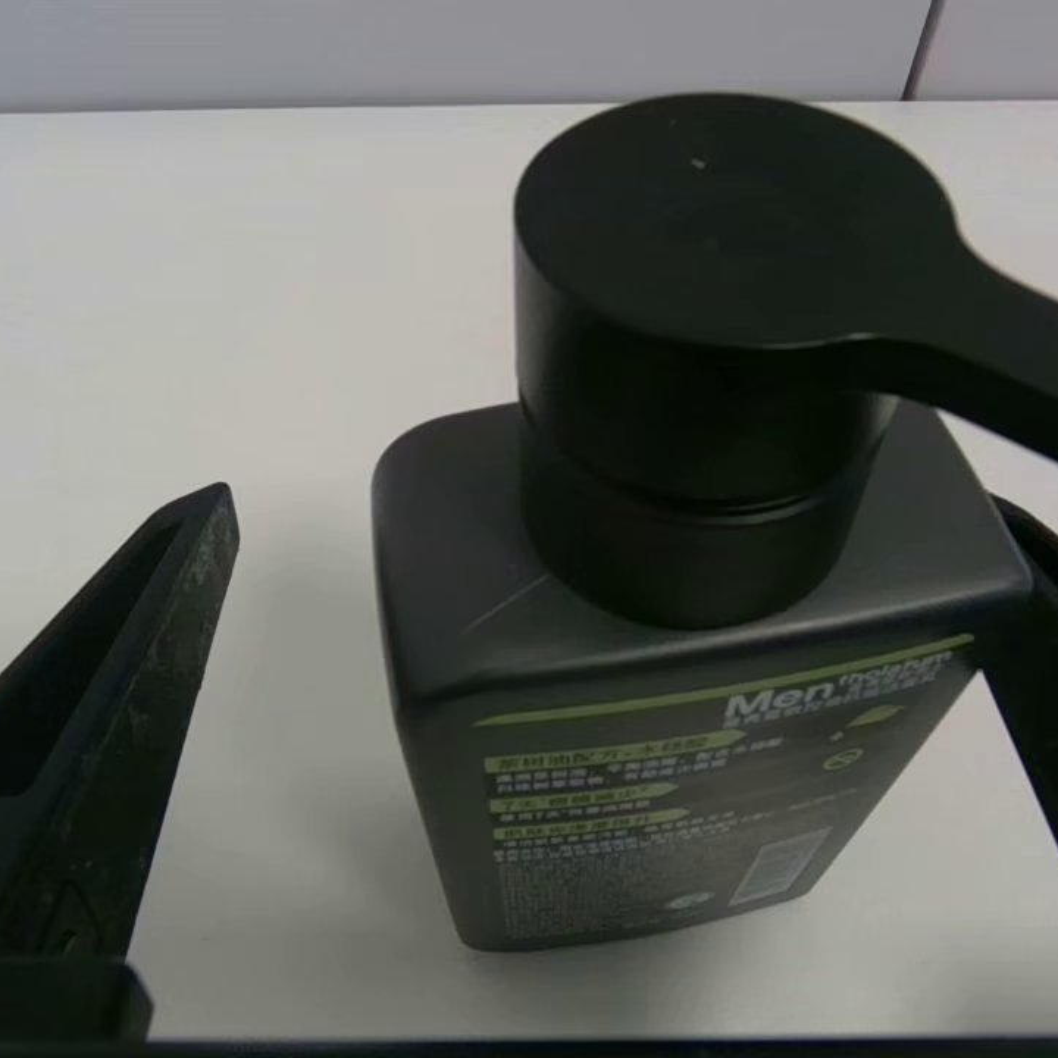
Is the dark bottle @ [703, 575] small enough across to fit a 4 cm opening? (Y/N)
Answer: N
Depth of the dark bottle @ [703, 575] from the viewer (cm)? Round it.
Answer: About 8 cm.
